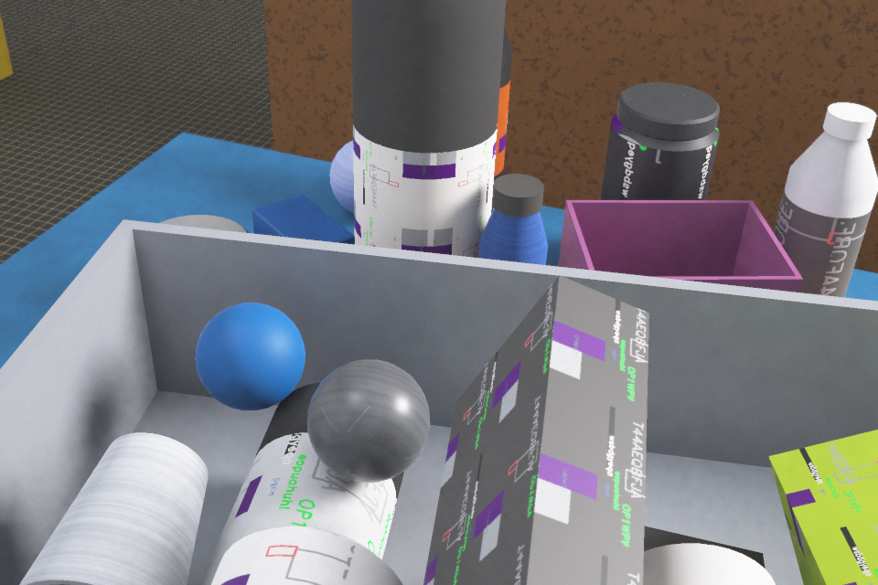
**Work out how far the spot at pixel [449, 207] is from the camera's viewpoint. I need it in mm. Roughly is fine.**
608 mm

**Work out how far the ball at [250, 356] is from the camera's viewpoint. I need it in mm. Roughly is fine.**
508 mm

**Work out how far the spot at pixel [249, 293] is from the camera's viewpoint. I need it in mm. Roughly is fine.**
585 mm

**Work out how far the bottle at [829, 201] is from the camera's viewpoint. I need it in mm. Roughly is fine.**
664 mm

